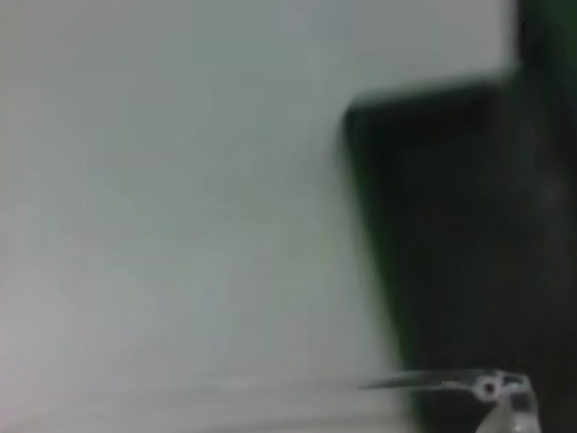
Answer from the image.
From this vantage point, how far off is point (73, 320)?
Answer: Looking through the camera, point (73, 320) is about 0.269m away.
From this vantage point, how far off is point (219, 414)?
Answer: Looking through the camera, point (219, 414) is about 0.257m away.
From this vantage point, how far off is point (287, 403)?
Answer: Looking through the camera, point (287, 403) is about 0.260m away.
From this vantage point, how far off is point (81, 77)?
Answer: Looking through the camera, point (81, 77) is about 0.304m away.
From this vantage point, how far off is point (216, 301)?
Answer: Looking through the camera, point (216, 301) is about 0.273m away.
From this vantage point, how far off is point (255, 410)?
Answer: Looking through the camera, point (255, 410) is about 0.258m away.
